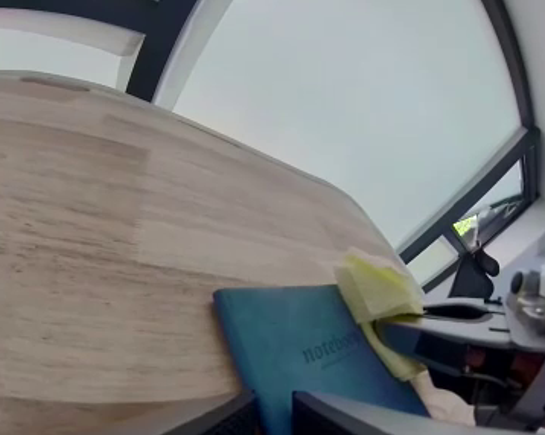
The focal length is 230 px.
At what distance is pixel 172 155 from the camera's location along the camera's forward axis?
0.250 m

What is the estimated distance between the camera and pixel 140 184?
181mm

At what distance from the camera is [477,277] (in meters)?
1.263

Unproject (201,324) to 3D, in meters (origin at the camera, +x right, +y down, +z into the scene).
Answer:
(-0.039, 0.057, 0.112)

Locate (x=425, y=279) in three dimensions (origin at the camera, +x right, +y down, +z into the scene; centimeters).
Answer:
(134.1, 47.4, 174.0)

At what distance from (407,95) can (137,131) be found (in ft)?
3.241

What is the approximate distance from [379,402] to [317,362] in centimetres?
6.1

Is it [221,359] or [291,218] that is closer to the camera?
[221,359]

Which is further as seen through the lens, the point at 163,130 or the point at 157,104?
the point at 157,104

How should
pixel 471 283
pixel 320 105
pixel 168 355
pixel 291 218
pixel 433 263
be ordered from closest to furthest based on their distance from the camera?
pixel 168 355 < pixel 291 218 < pixel 320 105 < pixel 471 283 < pixel 433 263

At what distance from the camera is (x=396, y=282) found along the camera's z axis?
6.56 inches

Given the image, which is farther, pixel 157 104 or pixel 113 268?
pixel 157 104

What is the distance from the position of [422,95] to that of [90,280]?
3.843ft

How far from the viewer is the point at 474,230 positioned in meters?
1.724

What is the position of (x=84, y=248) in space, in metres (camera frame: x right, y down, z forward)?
(-0.106, 0.012, 0.109)

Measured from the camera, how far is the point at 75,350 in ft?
0.223

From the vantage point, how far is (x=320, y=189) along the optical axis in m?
0.490

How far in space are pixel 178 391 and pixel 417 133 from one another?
3.999 feet

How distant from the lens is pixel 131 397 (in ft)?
0.215

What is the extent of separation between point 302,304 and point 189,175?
0.170 meters

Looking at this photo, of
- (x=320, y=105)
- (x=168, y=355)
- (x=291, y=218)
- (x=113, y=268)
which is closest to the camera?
(x=168, y=355)

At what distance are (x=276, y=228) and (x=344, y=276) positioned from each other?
0.291 ft

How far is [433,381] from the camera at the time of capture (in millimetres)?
139
